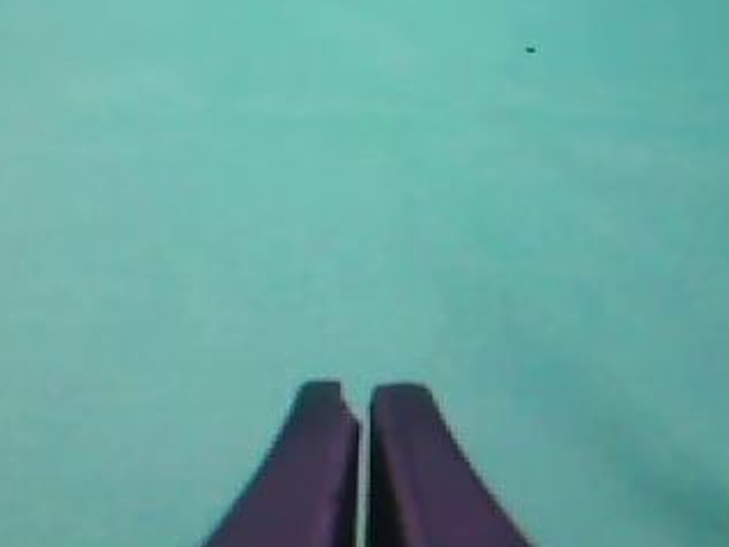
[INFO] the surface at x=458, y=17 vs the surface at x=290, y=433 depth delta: 324 mm
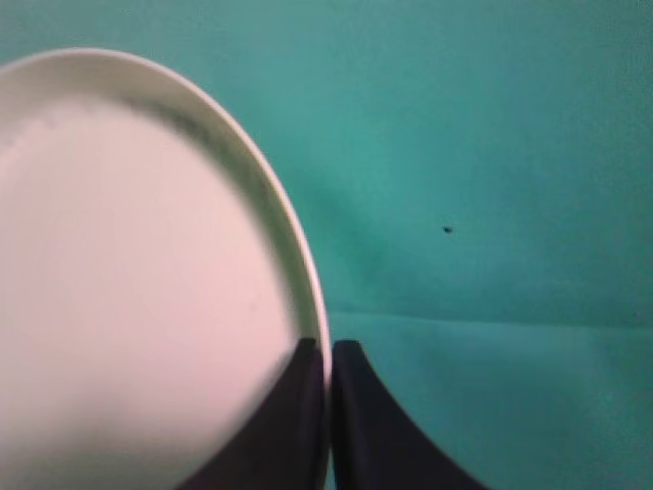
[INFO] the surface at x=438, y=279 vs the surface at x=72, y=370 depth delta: 95 mm
